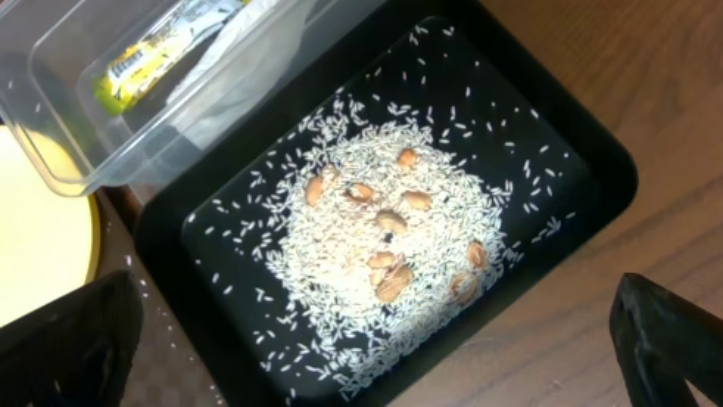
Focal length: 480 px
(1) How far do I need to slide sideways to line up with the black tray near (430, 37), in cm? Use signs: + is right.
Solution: +4.1
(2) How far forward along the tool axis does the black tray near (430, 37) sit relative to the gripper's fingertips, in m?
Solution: 0.266
